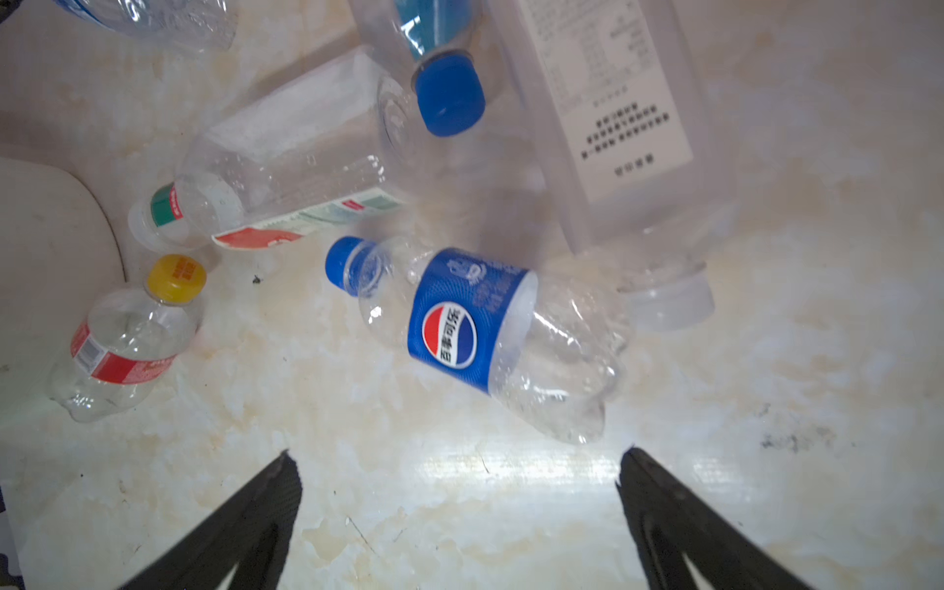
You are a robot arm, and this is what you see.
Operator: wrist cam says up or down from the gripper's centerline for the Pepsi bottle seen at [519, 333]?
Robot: up
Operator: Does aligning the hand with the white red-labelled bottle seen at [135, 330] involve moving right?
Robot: no
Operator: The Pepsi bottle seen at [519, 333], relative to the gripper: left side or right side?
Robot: right
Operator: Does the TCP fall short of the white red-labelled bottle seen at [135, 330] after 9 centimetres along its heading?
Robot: yes
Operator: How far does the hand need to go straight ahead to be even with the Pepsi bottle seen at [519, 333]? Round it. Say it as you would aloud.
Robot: four centimetres
